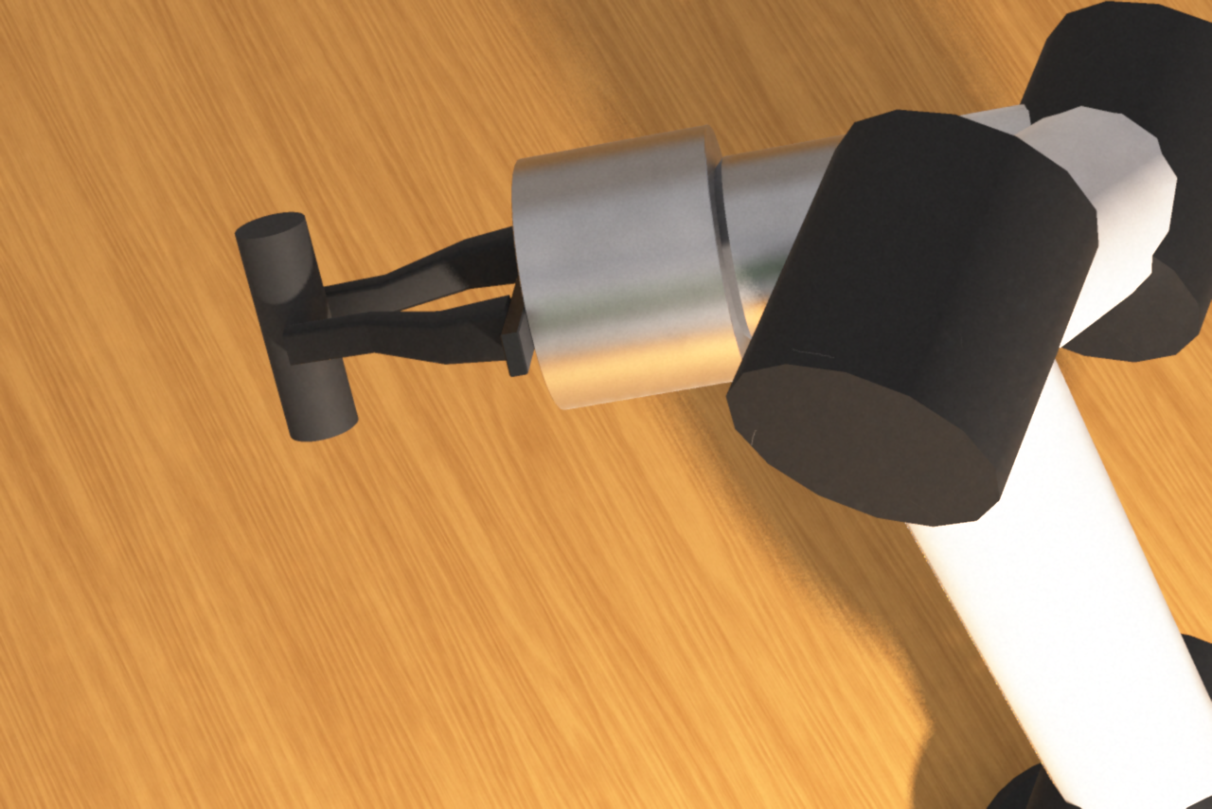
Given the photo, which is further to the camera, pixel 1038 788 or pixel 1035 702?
pixel 1038 788

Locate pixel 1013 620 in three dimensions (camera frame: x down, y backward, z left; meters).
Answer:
(0.064, -0.854, -0.121)

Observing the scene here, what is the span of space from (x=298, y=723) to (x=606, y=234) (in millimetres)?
332

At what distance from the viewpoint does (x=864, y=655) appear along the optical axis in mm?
1163

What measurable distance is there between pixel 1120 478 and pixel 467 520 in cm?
27.2

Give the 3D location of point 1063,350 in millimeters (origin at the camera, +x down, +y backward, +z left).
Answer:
(-23, -1226, -195)

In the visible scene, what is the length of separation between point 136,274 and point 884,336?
1.860ft

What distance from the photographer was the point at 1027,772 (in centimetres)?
110.8

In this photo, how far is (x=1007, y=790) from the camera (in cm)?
110.4

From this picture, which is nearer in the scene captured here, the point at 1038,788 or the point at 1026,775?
the point at 1038,788

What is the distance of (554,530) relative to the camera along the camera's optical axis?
1185mm

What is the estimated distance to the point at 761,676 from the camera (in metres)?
1.158

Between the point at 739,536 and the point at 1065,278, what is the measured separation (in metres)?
0.429

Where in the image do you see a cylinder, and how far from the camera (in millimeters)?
[293, 302], 935 millimeters

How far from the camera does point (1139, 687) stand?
0.896 meters

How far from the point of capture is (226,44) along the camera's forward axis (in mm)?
1287

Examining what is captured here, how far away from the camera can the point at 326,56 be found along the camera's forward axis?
128.6 centimetres
